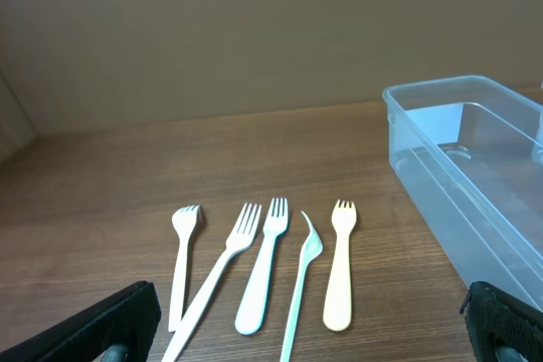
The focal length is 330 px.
The straight-line distance between the gripper tips and the white fork @ (251, 308) is twenty centimetres.
